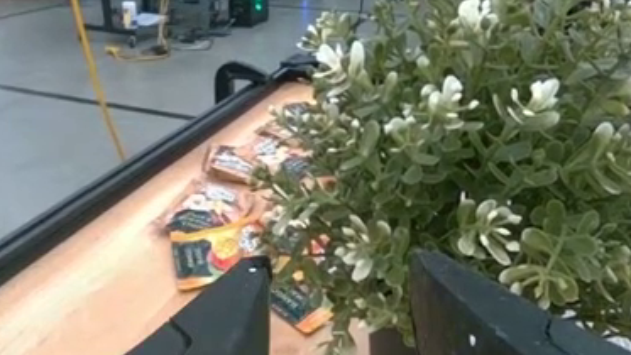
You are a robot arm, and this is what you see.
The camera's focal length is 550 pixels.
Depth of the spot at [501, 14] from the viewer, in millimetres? It's about 172 mm away.
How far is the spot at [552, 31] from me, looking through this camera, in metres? The depth is 0.170 m.
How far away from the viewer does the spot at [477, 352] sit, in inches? I'd estimate 3.0 in.
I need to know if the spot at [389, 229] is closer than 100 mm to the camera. No
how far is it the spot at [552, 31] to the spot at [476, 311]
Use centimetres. Estimated: 12.3 cm.
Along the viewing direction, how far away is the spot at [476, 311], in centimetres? Roughly 7.7 cm.
